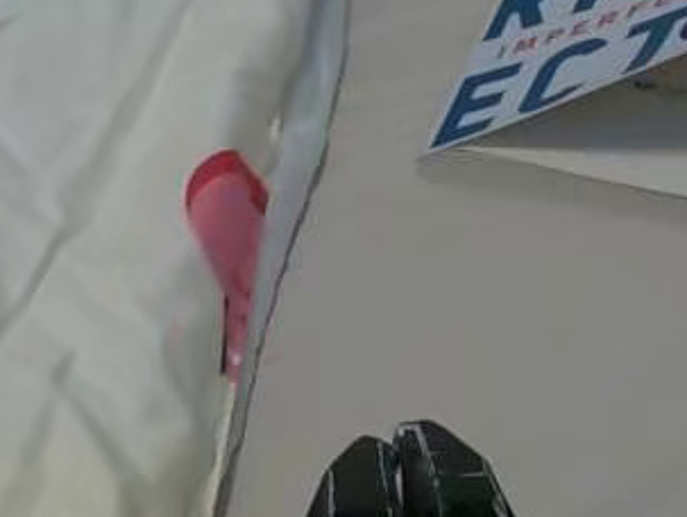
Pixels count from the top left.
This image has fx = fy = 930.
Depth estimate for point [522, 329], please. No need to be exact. 29cm
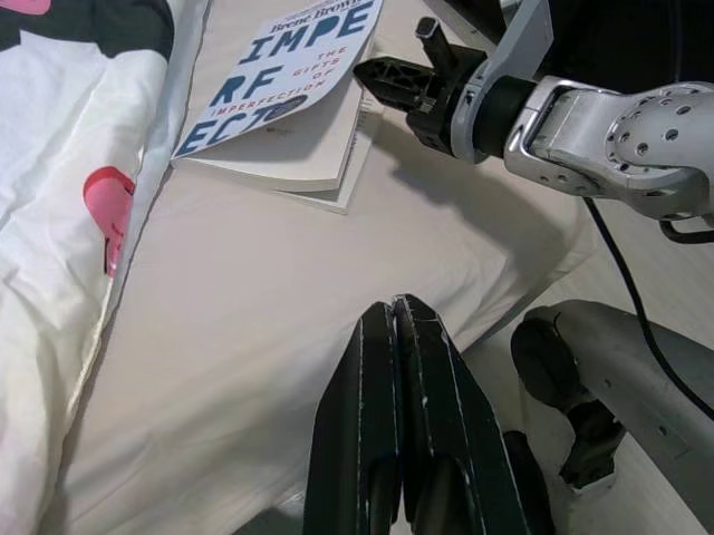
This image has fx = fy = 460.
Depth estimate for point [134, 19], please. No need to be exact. 35cm
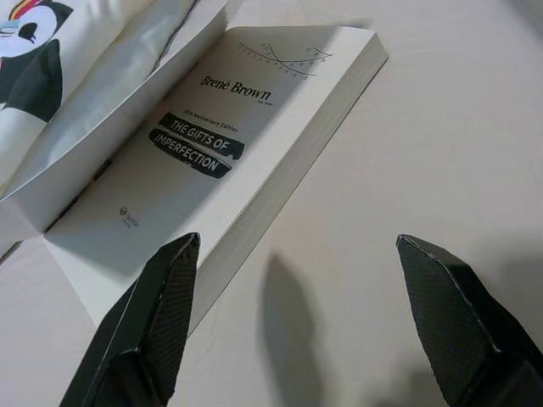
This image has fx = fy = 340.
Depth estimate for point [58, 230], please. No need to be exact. 19cm
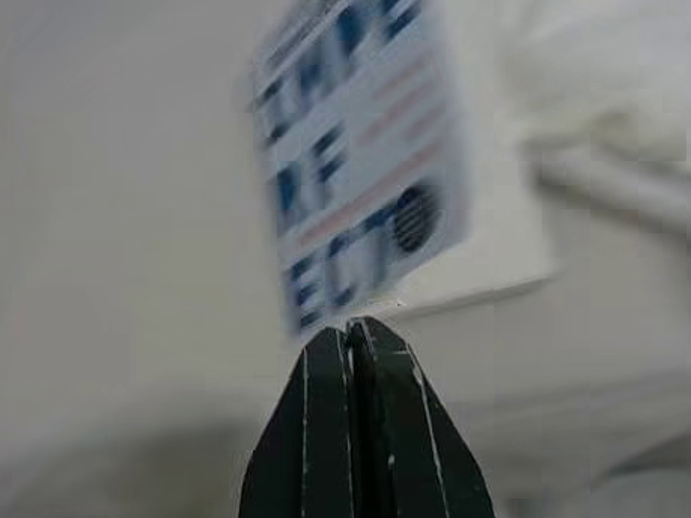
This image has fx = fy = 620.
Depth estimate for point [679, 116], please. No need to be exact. 31cm
